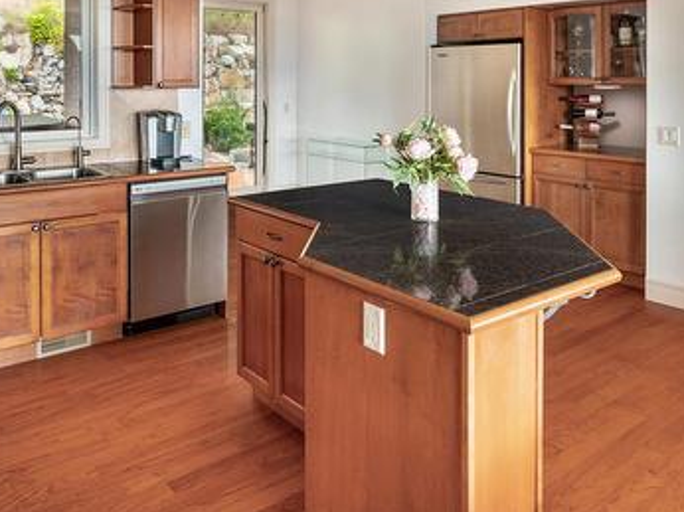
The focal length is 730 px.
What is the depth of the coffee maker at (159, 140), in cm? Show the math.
Endpoints: (159, 109), (159, 170)
Real size ~ 35.5 cm
Size in pixels = 170 - 109 = 61 px
Depth = focal length * real size / size in pixels = 730 * 35.5 / 61 = 424.8 cm
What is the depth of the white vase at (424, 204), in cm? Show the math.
Endpoints: (429, 181), (429, 223)
Real size ~ 14.9 cm
Size in pixels = 223 - 181 = 42 px
Depth = focal length * real size / size in pixels = 730 * 14.9 / 42 = 259.0 cm
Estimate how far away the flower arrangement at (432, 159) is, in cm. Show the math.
Endpoints: (382, 161), (478, 161)
Real size ~ 32.7 cm
Size in pixels = 478 - 382 = 96 px
Depth = focal length * real size / size in pixels = 730 * 32.7 / 96 = 248.7 cm
